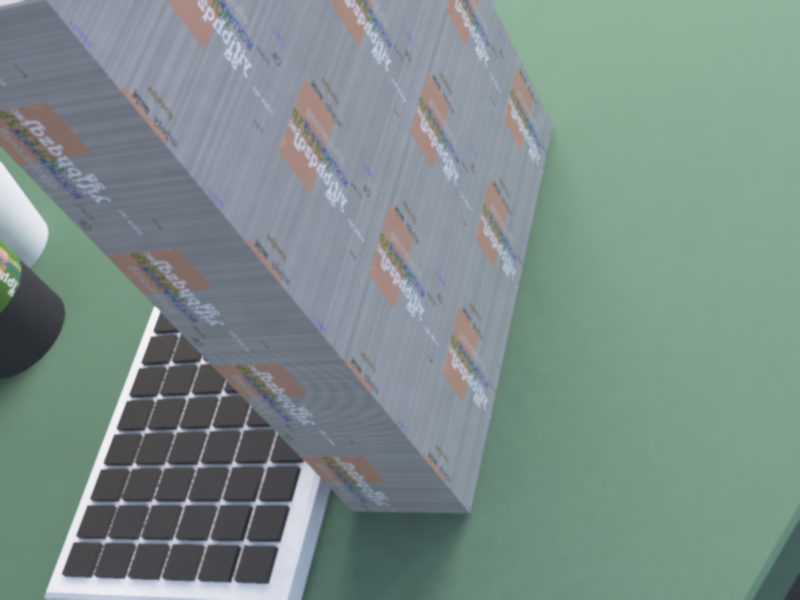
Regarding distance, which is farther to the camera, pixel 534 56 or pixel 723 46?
pixel 534 56

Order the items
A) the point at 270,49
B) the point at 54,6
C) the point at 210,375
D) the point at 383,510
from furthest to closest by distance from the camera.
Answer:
1. the point at 210,375
2. the point at 383,510
3. the point at 270,49
4. the point at 54,6

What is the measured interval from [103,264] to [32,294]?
0.165ft

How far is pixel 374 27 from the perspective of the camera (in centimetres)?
48.3

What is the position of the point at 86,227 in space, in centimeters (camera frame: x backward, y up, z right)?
(-41.3, 2.3, -10.1)

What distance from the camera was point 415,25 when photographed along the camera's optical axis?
0.514 meters

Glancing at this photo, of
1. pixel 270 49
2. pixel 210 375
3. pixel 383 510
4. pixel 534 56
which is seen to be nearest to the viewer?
pixel 270 49

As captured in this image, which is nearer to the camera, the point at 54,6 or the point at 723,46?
the point at 54,6

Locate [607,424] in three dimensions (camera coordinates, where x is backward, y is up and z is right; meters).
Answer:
(-0.530, -0.051, 0.085)

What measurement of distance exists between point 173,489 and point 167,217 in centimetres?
22.2

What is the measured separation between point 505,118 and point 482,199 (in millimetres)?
50

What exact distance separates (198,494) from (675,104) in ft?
0.953

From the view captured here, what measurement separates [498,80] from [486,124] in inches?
1.09

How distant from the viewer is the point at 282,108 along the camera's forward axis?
422mm

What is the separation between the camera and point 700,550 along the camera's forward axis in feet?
1.575

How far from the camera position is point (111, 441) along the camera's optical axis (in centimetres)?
62.2

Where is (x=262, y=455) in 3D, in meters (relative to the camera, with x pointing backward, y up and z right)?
(-0.576, -0.070, -0.062)

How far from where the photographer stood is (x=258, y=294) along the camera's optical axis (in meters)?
0.424

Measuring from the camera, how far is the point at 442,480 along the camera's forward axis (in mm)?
511

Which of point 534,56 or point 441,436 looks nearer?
point 441,436

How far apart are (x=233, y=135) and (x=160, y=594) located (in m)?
0.246

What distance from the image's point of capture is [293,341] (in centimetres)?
44.5

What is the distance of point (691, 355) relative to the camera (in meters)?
0.532
